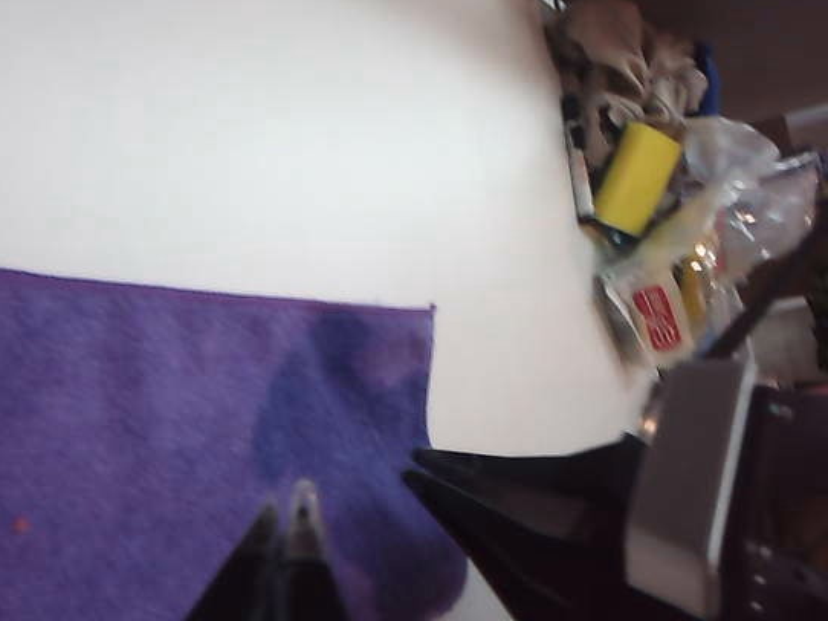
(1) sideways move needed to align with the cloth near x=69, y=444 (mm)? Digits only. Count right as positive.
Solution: -78
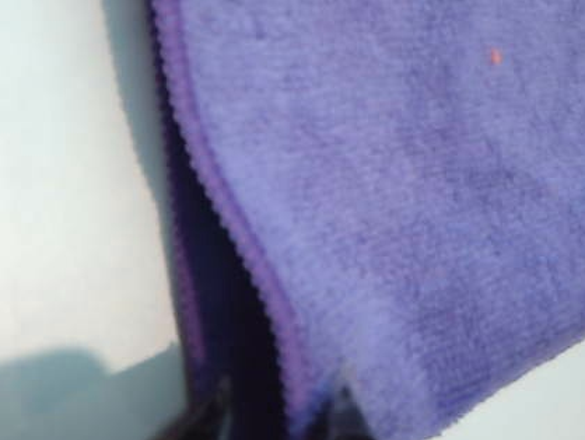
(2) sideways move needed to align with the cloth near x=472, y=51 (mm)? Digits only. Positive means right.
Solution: 39
